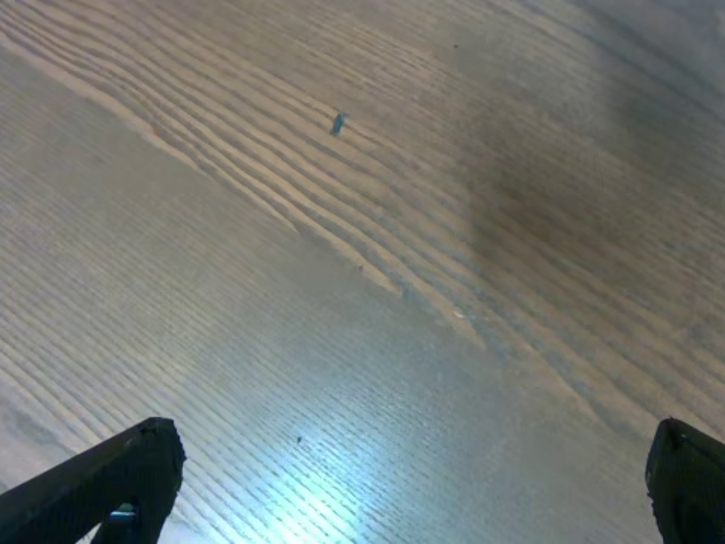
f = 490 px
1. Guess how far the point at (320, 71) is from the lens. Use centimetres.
33 centimeters
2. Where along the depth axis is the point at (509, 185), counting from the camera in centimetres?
30 centimeters
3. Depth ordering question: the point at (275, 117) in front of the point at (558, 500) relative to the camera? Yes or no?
no
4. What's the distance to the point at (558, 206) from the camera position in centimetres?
29 centimeters
